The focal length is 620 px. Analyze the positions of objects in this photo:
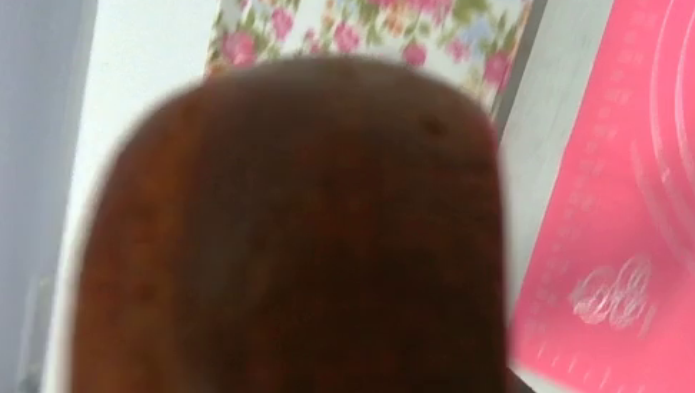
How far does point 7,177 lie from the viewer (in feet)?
1.916

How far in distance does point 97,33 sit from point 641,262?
0.451 m

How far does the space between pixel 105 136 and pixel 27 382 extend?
0.308 m

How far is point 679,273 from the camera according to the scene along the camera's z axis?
29.3cm

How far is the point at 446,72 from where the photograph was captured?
0.357m

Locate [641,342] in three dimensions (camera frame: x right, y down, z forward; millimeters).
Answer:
(156, 77, 307)

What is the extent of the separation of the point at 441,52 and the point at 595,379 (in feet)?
0.673

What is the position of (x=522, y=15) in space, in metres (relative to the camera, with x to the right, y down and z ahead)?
(0.094, -0.097, 0.327)

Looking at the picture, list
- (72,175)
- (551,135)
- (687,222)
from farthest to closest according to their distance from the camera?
(72,175), (551,135), (687,222)

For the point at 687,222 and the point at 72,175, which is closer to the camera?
the point at 687,222

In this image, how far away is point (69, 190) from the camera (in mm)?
588

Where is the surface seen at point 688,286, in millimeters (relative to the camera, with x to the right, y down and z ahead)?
(173, 45, 291)

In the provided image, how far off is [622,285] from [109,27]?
435 mm

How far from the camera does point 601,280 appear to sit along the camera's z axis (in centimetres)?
31.7

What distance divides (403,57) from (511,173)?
0.310ft

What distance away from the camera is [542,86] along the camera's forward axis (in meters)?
0.328

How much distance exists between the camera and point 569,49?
0.318 m

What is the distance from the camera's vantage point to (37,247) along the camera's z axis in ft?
2.061

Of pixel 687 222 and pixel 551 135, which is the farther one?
pixel 551 135

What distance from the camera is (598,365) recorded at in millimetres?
322

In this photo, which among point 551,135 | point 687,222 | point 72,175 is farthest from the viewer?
point 72,175

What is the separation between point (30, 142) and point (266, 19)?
0.923 feet
